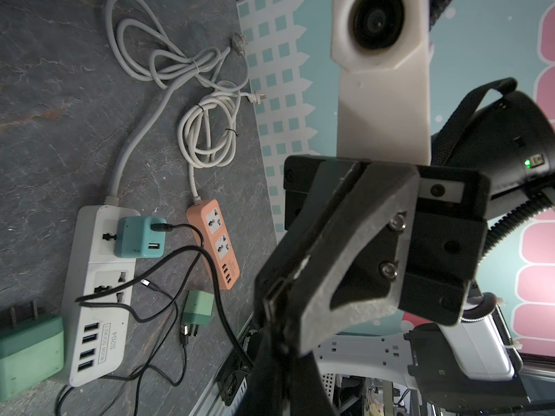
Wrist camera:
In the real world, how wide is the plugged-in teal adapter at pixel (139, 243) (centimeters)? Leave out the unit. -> 5.3
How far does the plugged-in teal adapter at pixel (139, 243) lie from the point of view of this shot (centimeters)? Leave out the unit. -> 23.0
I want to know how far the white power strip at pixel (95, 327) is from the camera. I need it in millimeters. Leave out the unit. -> 226
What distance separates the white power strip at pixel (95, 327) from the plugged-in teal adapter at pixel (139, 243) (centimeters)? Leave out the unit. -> 8.6
